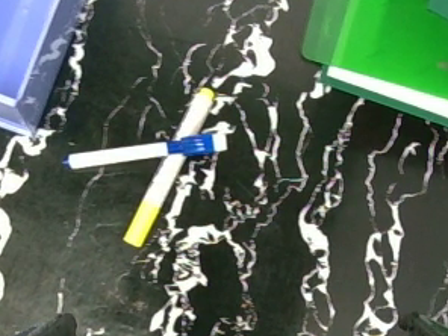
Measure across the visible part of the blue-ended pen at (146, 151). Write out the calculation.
True size: about 11.2 cm
Edges: (64, 162), (226, 142)
Apparent size = sqrt((226 - 64)^2 + (162 - 142)^2) = 163 px
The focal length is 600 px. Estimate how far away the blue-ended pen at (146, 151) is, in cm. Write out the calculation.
Distance from the camera = focal length * true size / apparent size = 600 * 11.2 / 163 = 41.2 cm
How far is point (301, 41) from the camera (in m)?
0.445
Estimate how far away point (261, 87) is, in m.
0.438
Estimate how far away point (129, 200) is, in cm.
41.7
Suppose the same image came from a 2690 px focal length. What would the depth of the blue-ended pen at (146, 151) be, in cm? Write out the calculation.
Distance from the camera = focal length * true size / apparent size = 2690 * 11.2 / 163 = 184.8 cm
